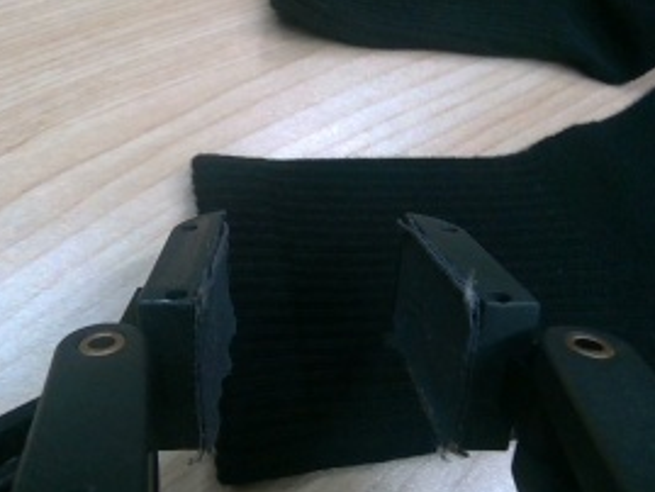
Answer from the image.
Q1. Which lies at a shorter distance from the camera: the point at (196, 291) or the point at (329, 37)?
Options: the point at (329, 37) | the point at (196, 291)
A1. the point at (196, 291)

Q2. For the point at (298, 420) and the point at (617, 71), whose distance to the camera is larger?
Options: the point at (617, 71) | the point at (298, 420)
A2. the point at (617, 71)

Q3. For the point at (619, 254) and the point at (544, 459), whose distance to the camera is larger?
Options: the point at (619, 254) | the point at (544, 459)
A3. the point at (619, 254)

Q4. Give me the direct distance from the point at (298, 420) to the point at (186, 198).
Options: 10.7 cm | 5.9 cm
A4. 5.9 cm

Q5. depth from camera for the point at (186, 198)
Options: 25.9 cm | 12.9 cm | 9.1 cm | 18.3 cm
A5. 12.9 cm

Q6. How far would I have to move to get from the point at (619, 254) to the point at (544, 459) in a straight line?
Options: 9.9 cm | 18.2 cm
A6. 9.9 cm

